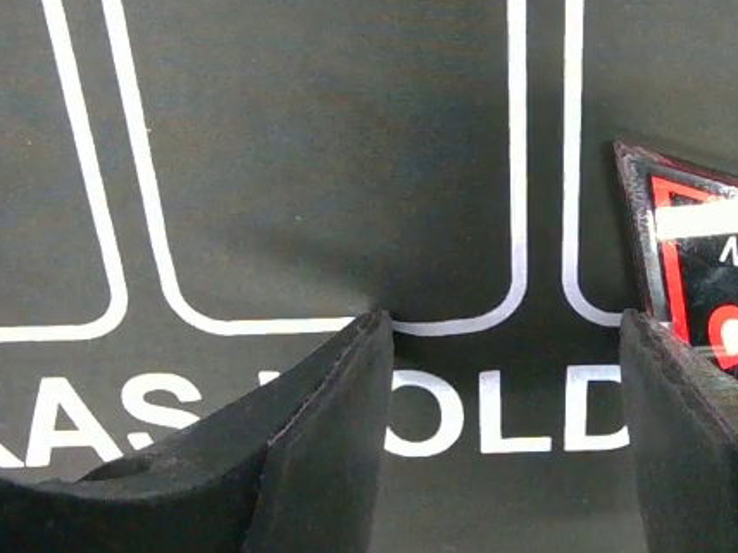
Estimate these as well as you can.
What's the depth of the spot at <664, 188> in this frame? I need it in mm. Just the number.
133
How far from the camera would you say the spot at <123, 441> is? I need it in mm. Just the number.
175
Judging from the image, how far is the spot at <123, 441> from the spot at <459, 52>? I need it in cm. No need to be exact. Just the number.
11
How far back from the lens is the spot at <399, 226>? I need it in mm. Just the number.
145
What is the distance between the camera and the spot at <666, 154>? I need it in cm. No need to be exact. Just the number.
13
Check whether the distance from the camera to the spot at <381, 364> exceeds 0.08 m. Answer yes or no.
Yes
